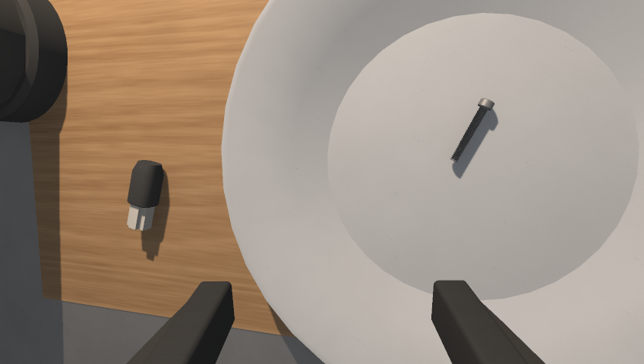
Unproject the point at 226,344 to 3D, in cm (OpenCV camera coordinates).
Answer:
(-5.9, 9.9, 20.0)

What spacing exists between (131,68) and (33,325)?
0.663 ft

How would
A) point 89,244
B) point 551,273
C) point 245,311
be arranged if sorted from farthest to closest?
1. point 89,244
2. point 245,311
3. point 551,273

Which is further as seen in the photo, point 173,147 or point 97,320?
point 97,320

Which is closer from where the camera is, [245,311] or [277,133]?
[277,133]

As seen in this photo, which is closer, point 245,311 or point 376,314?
point 376,314

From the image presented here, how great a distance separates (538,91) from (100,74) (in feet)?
0.790

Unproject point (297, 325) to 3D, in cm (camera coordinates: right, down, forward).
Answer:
(-1.2, 7.1, 16.1)

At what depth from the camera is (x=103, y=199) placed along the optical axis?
0.212 m

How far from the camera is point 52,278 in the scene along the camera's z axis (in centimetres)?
22.9

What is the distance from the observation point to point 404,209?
16.1cm

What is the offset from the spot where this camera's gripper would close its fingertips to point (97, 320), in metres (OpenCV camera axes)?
(-0.156, 0.061, 0.130)

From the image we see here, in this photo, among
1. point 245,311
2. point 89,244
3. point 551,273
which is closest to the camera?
point 551,273

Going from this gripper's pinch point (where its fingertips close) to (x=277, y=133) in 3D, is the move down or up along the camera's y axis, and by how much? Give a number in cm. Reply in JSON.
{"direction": "up", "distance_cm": 5.8}

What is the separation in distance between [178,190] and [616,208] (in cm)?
22.0

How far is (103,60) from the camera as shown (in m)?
0.201

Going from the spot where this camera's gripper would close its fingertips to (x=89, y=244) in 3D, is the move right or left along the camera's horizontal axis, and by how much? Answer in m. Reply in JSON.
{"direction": "left", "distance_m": 0.158}

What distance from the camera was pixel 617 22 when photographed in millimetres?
130

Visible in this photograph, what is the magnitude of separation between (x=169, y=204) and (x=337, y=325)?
0.122m

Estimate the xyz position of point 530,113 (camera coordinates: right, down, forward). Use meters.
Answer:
(0.092, -0.030, 0.144)

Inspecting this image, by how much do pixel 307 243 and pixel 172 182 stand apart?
0.308 feet

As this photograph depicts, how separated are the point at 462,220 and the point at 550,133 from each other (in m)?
0.053

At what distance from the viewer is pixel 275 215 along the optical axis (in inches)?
6.56

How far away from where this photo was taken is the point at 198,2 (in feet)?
0.598

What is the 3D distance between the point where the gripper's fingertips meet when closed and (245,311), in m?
0.119

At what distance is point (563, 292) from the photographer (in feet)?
0.479

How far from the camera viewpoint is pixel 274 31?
152 millimetres
